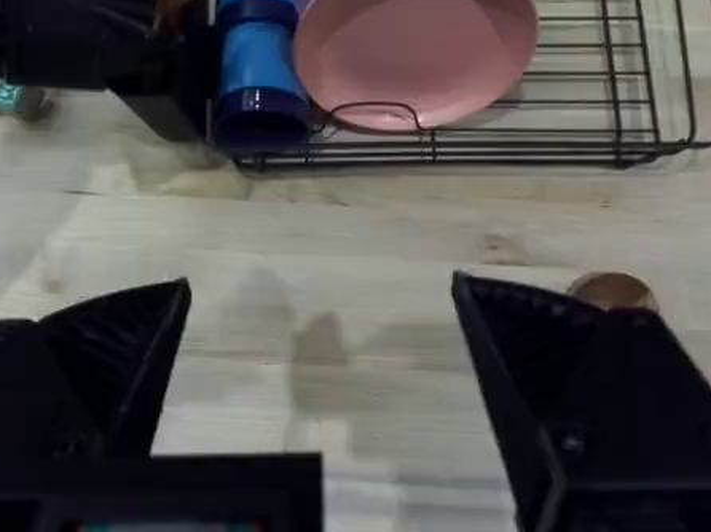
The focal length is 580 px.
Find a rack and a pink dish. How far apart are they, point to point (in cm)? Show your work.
Rack: pixel (601, 107), depth ≈ 52.4 cm
Pink dish: pixel (418, 31), depth ≈ 43.0 cm
Gap across the image ≈ 18.5 cm
Depth gap = 52.4 − 43.0 = 9.4 cm
Straight-line distance = √(gap across the image² + depth gap²) = √(18.5² + 9.4²) = 20.8 cm
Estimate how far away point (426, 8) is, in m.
0.412
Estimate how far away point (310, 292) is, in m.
0.493
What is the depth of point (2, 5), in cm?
27.6
